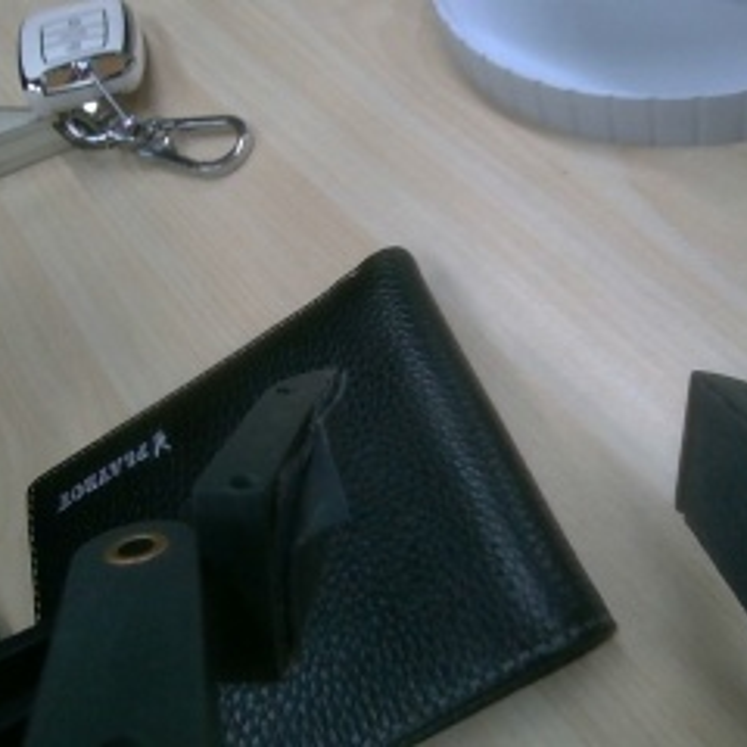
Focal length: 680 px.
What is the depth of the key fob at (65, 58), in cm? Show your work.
True span ≈ 4.1 cm
Endpoints: (18, 70), (142, 39)
Span in pixels = sqrt((142 - 18)^2 + (70 - 39)^2) = 128 px
Distance from the camera = focal length * true span / span in pixels = 680 * 4.1 / 128 = 21.8 cm
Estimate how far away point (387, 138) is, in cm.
20.0
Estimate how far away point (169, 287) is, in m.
0.20
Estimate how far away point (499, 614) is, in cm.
11.7
